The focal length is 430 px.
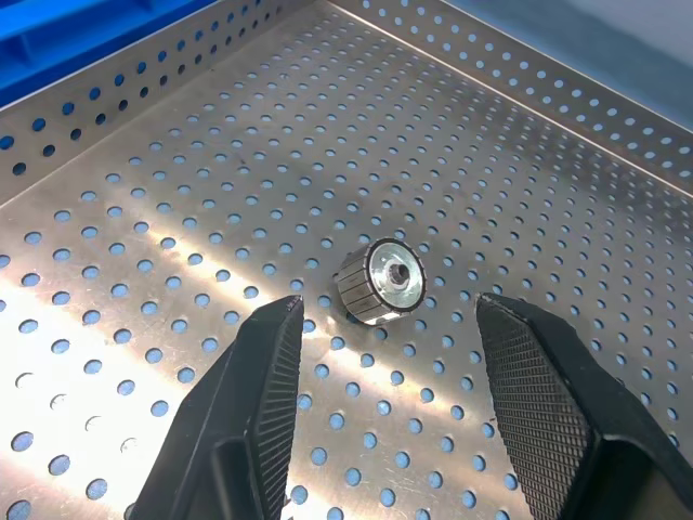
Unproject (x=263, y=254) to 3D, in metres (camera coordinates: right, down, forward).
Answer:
(-0.041, -0.004, 0.225)

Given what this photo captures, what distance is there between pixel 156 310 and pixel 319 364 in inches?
3.08

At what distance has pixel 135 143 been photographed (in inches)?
9.55

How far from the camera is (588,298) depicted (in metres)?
0.279

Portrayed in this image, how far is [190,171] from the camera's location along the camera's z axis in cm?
24.2

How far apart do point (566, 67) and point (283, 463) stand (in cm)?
40.2

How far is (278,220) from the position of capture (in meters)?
0.241

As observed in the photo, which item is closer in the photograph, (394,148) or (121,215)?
(121,215)

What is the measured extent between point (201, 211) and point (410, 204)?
13.1 cm

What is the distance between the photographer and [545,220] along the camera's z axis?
31.3 cm

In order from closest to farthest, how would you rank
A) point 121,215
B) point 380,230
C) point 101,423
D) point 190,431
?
1. point 190,431
2. point 101,423
3. point 121,215
4. point 380,230

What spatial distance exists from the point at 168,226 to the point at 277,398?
0.557ft

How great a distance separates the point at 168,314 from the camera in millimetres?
193

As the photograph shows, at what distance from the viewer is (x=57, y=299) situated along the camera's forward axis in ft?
0.604

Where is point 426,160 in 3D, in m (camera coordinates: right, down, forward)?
(0.061, -0.073, 0.310)

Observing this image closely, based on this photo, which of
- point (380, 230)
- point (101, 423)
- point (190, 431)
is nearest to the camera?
point (190, 431)

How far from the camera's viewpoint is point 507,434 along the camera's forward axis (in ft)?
0.283

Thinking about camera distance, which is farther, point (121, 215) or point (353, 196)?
point (353, 196)

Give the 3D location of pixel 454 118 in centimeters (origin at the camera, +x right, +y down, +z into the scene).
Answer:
(9.2, -11.7, 35.0)

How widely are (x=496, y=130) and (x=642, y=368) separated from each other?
8.19 inches

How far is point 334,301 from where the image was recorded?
0.725 ft

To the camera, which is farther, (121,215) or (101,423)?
(121,215)

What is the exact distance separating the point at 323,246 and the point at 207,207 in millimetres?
67
